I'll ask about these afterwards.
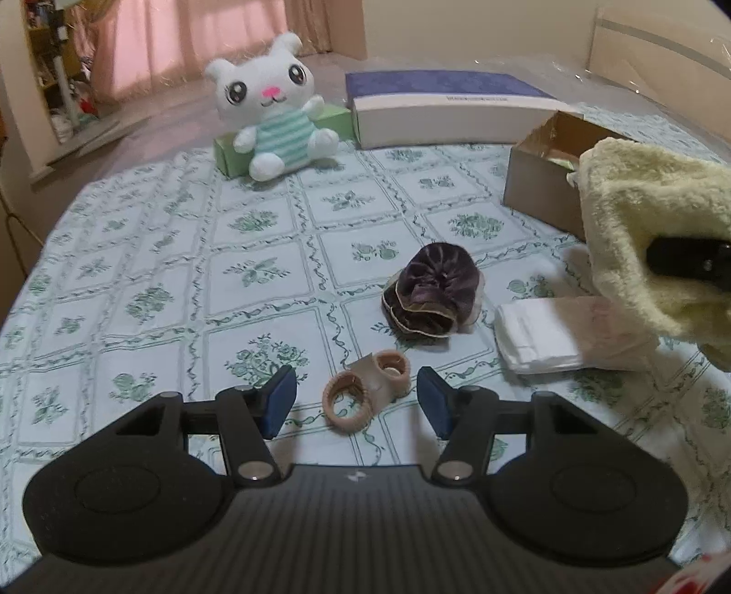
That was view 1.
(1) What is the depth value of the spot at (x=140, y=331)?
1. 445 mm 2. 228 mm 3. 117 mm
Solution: 2. 228 mm
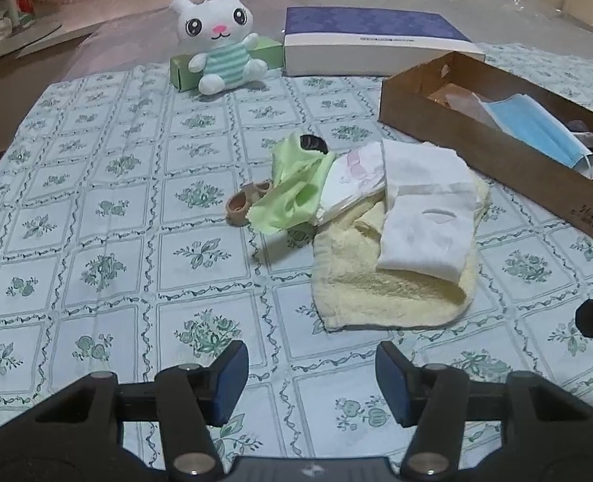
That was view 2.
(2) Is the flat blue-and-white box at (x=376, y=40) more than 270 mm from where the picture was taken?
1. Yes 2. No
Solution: 1. Yes
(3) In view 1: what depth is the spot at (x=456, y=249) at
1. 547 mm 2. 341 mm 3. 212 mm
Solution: 3. 212 mm
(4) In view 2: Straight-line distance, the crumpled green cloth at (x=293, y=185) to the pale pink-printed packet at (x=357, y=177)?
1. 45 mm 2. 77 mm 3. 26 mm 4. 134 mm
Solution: 2. 77 mm
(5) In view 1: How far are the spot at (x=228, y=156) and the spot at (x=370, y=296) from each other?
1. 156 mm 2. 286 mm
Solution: 2. 286 mm
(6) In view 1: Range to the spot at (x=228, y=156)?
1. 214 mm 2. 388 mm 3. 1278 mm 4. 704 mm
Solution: 2. 388 mm
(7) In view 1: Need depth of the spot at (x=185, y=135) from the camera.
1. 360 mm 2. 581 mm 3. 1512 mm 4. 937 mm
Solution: 2. 581 mm
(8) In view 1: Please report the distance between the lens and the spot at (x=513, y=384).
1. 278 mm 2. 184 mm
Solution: 2. 184 mm
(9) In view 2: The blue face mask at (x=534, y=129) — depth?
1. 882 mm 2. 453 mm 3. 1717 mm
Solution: 2. 453 mm
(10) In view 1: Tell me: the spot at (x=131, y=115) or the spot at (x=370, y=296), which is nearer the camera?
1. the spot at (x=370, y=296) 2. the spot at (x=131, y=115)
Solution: 1. the spot at (x=370, y=296)
